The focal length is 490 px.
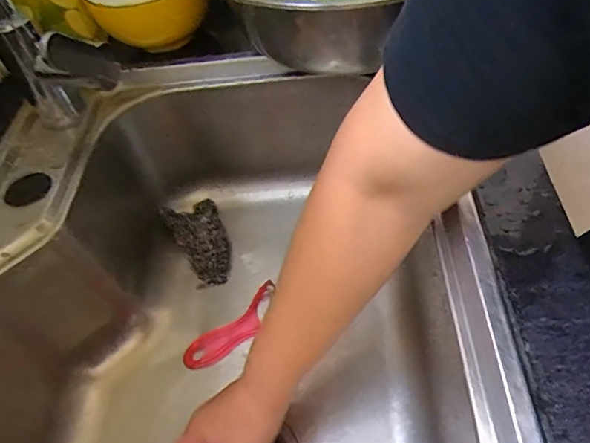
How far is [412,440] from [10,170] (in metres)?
0.447

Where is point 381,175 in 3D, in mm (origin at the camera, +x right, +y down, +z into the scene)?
(56, -30, 313)

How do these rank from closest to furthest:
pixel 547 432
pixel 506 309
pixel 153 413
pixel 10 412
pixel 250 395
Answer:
pixel 547 432 → pixel 506 309 → pixel 250 395 → pixel 10 412 → pixel 153 413

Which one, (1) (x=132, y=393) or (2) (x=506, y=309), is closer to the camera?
(2) (x=506, y=309)

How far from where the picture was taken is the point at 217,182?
65.0 centimetres

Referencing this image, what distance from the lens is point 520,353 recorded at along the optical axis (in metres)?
0.298

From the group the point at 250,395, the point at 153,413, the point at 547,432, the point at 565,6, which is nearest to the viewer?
the point at 565,6

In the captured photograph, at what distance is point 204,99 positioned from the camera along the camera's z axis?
56.3 cm

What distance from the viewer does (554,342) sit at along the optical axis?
30.2cm

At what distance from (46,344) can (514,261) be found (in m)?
0.419

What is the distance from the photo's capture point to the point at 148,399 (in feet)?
1.691

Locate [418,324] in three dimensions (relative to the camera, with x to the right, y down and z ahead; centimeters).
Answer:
(12.6, 10.4, 49.8)

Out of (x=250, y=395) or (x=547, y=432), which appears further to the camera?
(x=250, y=395)

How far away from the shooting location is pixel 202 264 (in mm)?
592

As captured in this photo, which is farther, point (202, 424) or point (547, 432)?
point (202, 424)

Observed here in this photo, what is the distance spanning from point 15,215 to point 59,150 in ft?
0.255

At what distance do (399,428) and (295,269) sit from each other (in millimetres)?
207

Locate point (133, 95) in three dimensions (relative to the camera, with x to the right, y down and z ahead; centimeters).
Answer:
(-17.4, -13.7, 54.3)

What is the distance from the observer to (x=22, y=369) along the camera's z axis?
471 millimetres

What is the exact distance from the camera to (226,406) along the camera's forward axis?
0.416m

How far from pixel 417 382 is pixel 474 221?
0.196 metres

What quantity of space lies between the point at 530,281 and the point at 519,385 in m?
0.078

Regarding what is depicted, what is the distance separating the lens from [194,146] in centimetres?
62.8
